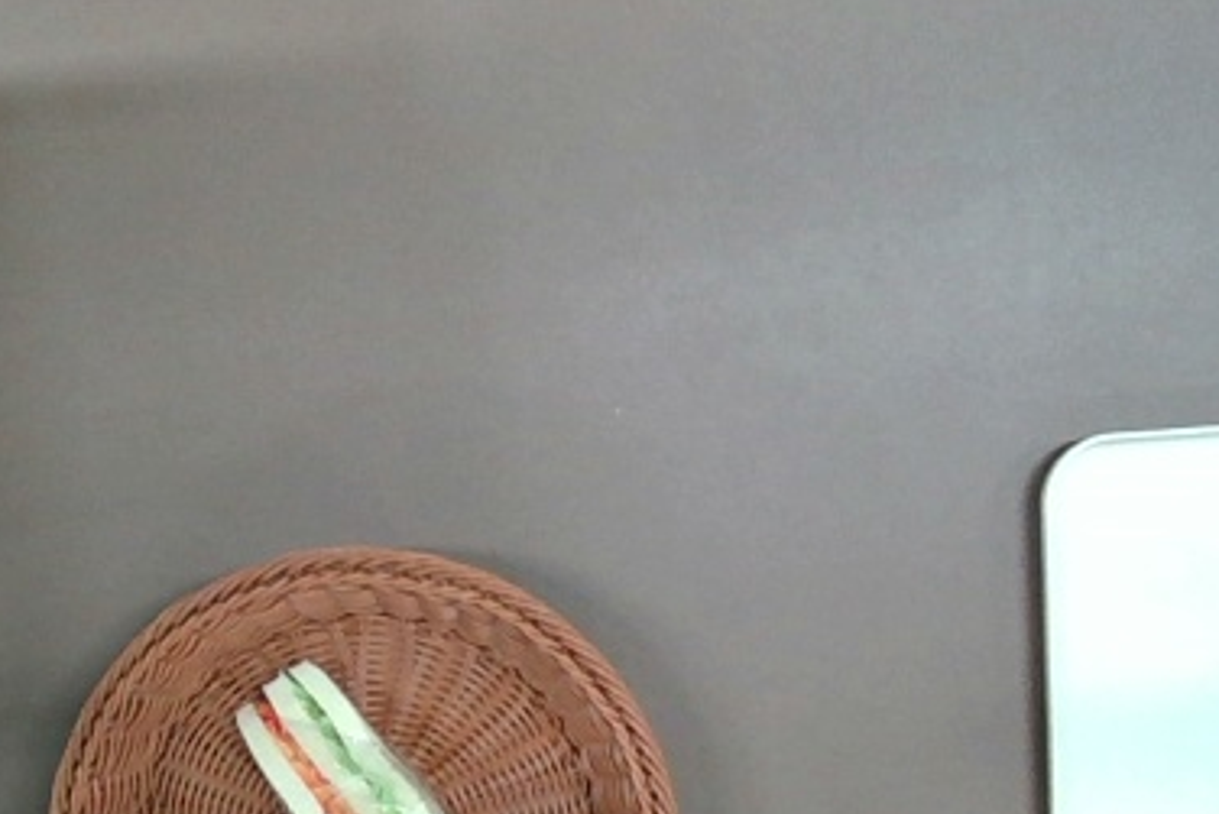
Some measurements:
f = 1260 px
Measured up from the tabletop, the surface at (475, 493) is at 0.000 meters.
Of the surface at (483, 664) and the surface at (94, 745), the surface at (483, 664) is lower.
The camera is 0.625 meters above the tabletop.
